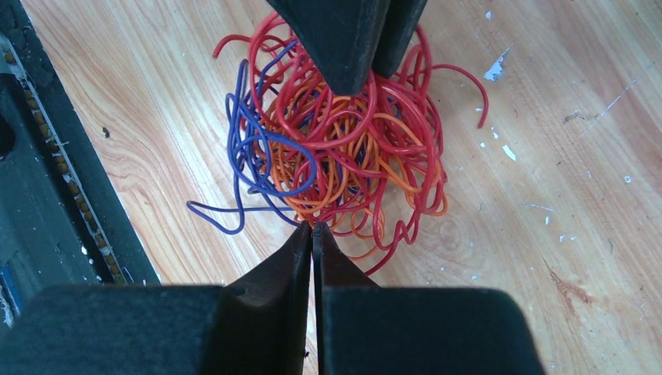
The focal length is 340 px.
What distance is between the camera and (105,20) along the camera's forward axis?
0.21 metres

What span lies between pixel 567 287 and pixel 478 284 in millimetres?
41

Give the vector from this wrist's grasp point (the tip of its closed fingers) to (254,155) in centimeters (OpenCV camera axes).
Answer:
(-2.7, -3.3, 0.3)

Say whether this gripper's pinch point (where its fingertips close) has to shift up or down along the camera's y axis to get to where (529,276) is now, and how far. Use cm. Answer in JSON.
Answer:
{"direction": "down", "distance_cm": 2.6}

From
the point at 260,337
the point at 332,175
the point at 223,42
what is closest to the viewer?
the point at 260,337

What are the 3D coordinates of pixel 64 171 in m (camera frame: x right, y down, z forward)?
(-0.181, -0.010, 0.228)

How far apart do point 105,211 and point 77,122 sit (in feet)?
0.21

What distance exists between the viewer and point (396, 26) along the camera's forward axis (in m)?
0.10

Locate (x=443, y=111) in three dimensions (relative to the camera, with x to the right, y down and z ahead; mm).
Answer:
(60, -38, 174)

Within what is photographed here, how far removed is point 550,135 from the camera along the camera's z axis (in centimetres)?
16.5

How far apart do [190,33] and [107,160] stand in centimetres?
9.5

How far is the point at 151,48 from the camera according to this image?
0.20 metres

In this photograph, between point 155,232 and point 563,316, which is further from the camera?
point 155,232

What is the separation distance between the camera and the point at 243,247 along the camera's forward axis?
19.6 cm

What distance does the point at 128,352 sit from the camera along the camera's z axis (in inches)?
1.16

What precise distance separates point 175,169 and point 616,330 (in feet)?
0.82

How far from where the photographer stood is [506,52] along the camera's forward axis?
0.17m

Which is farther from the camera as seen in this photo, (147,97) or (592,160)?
(147,97)

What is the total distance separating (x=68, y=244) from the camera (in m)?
0.22

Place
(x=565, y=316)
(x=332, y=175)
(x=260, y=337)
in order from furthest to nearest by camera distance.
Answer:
(x=565, y=316)
(x=332, y=175)
(x=260, y=337)

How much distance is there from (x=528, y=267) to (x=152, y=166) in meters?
0.22

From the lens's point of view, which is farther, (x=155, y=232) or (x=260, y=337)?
(x=155, y=232)

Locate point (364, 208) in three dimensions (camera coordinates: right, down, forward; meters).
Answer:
(0.019, 0.012, 0.172)

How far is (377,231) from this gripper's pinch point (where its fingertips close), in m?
0.04

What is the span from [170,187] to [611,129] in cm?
23.8

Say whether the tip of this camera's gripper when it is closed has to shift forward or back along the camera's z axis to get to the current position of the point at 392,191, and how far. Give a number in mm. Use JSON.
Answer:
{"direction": "forward", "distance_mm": 30}

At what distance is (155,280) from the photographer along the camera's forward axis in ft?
0.69
